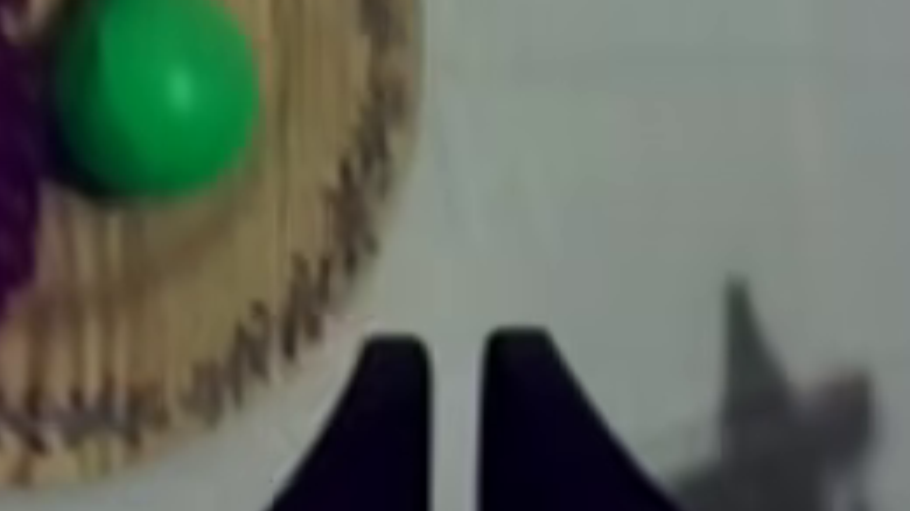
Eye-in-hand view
> A slot cut to match the width of the wooden board at (x=183, y=299) is used for the green pear. Is the slot too wide or too narrow for it?
Too wide.
> Suppose the green pear gets the label 'larger item' and the wooden board at (x=183, y=299) gets 'smaller item'. Is that labeling mistaken?
Yes.
> If the robot grabbed at the view's centre and missed the wooden board at (x=183, y=299), on which side of the wooden board at (x=183, y=299) did that attempt land, right or left?
Right.
